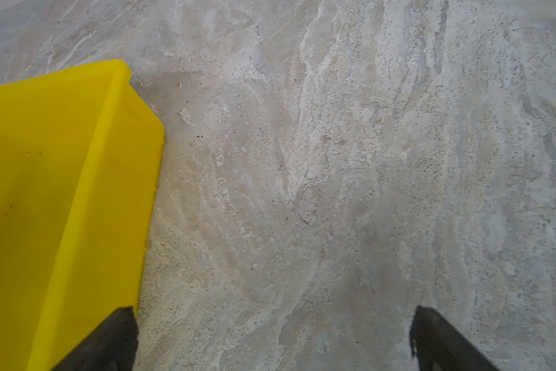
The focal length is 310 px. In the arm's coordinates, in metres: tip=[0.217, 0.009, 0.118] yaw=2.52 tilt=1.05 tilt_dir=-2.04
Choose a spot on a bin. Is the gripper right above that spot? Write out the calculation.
Bin: pixel (15, 261)
Spot straight below the gripper: (320, 336)
Error right in the picture: about -0.256 m
Error up in the picture: about 0.055 m
Picture right, in the arm's axes = (cos(yaw), sin(yaw)) = (cos(2.52), sin(2.52)) = (-0.813, 0.582)
Picture up, in the arm's axes = (-sin(yaw), cos(yaw)) = (-0.582, -0.813)
Move = error right * picture right + error up * picture up = -0.256 * (-0.813, 0.582) + 0.055 * (-0.582, -0.813) = (0.176, -0.194) m
Goal = tip + move = (0.217, 0.009) + (0.176, -0.194) = (0.393, -0.185) m
Length of the move = sqrt(0.176^2 + (-0.194)^2) = 0.262 m
Lined up (within 0.02 m)? 0.262 >= 0.02, so no
